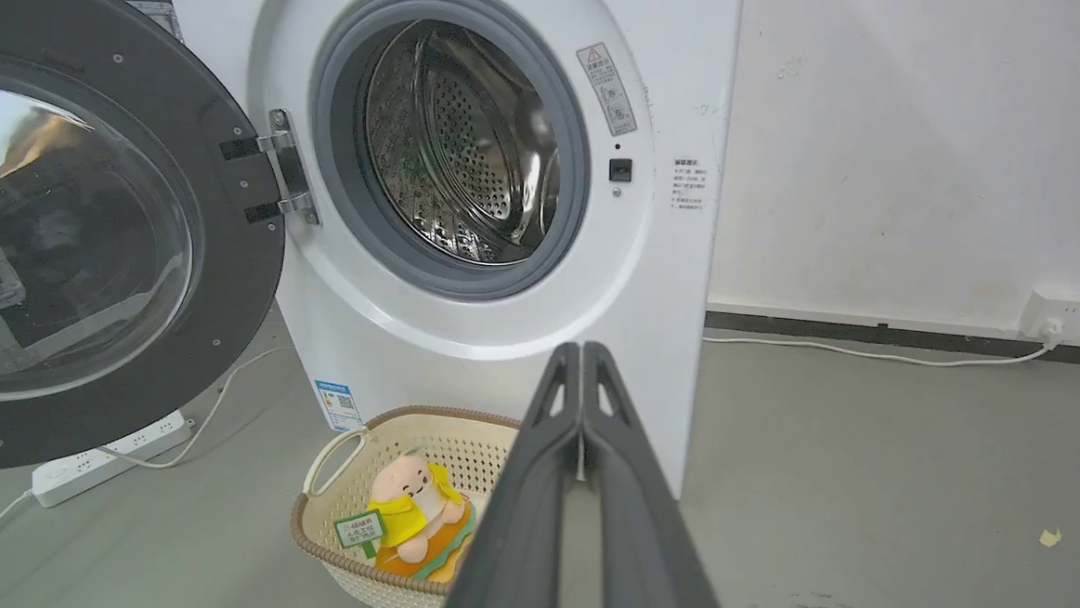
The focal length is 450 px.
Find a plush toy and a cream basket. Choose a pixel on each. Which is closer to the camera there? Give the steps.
Plush toy: pixel (422, 507), depth ≈ 54.7 cm
Cream basket: pixel (463, 439), depth ≈ 65.4 cm
Compare the depths: 54.7 < 65.4
Closer: plush toy
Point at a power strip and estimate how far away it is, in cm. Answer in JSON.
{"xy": [71, 474], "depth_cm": 74.0}
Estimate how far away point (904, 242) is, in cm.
87.8
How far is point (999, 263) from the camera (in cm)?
84.9
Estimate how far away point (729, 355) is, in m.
1.01
